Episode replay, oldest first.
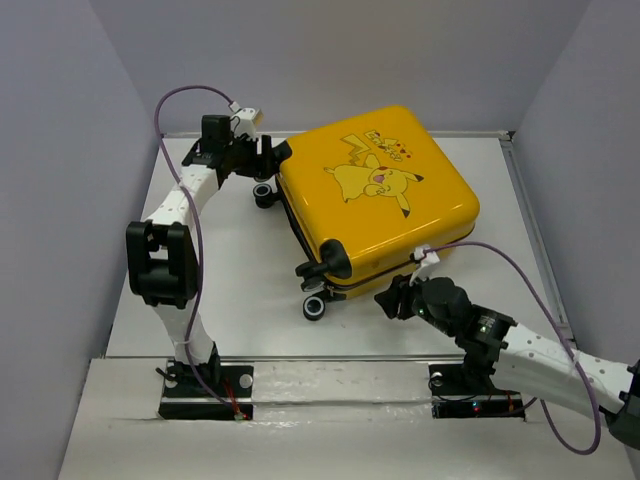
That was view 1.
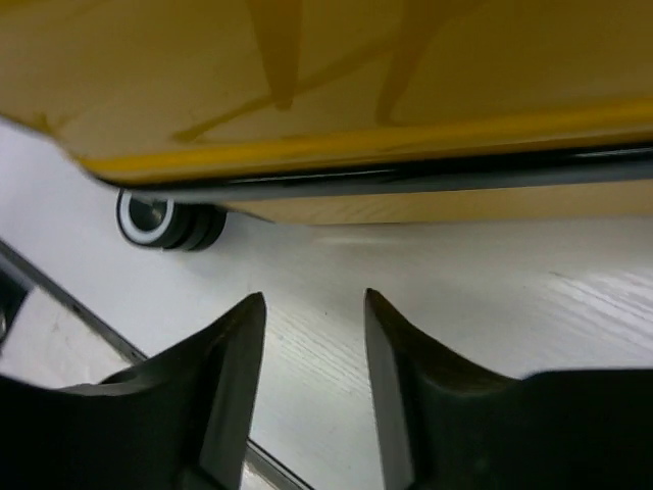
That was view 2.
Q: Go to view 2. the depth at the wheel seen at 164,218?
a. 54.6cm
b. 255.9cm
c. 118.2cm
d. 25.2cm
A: d
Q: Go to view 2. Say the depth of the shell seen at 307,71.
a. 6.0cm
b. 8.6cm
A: b
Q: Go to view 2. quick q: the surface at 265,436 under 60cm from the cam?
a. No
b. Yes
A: b
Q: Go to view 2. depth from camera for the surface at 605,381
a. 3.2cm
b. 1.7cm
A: a
